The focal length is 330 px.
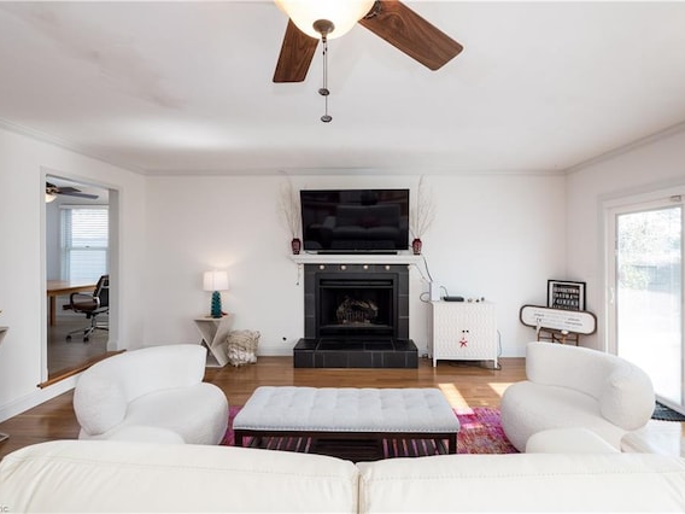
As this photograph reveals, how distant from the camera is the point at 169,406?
2.11 meters

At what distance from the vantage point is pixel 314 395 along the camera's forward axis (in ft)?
7.69

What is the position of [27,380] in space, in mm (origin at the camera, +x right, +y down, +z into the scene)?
(-2741, 1076, 2986)

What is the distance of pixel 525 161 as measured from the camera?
12.4ft

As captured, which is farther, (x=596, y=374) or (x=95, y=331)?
(x=95, y=331)

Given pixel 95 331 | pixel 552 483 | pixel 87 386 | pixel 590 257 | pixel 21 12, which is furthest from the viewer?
pixel 95 331

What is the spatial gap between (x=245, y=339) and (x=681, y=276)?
14.4 feet

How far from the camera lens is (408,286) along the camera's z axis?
169 inches

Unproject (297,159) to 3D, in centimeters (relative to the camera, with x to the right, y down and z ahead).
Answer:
(-51, -111, 382)

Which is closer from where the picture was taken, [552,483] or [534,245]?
[552,483]

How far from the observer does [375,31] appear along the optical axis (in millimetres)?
1195

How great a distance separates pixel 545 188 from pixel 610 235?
1008 mm

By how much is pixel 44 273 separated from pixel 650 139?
560 cm

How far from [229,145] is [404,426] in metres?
2.90

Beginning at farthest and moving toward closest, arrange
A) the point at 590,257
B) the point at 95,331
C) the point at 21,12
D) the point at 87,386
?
the point at 95,331
the point at 590,257
the point at 87,386
the point at 21,12

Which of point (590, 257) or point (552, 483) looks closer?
point (552, 483)

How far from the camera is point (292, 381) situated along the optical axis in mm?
3504

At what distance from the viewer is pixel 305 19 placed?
104cm

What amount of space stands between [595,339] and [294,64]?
4.21m

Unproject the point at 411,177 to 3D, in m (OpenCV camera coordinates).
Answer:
(0.91, -1.03, 4.32)

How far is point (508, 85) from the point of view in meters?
2.05

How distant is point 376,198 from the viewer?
4.07m

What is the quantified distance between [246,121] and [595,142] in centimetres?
323
